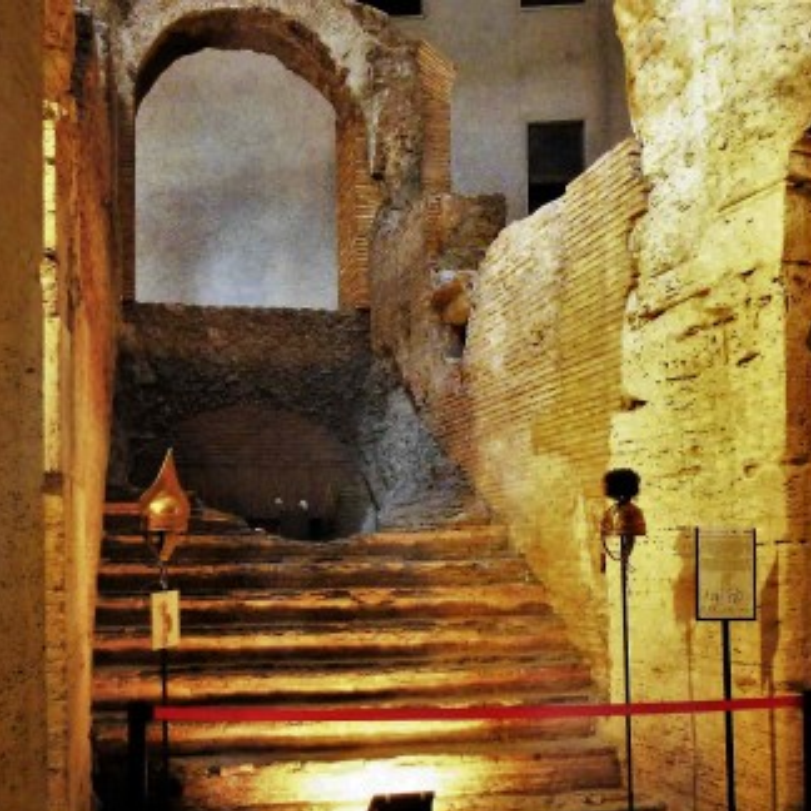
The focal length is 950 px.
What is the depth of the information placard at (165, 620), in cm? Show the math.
Edge pixels: (164, 589), (166, 650)
True span ≈ 27.0 cm
Span in the image = √((166 - 164)² + (650 - 589)²) = 61 px
Distance from the camera = focal length × true span / span in the image = 950 × 27.0 / 61 = 420.5 cm
